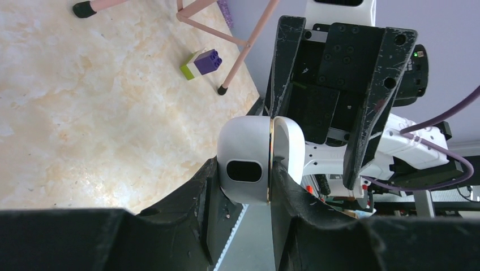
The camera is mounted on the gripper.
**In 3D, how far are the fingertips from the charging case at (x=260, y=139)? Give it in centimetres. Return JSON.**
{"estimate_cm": 3.2}

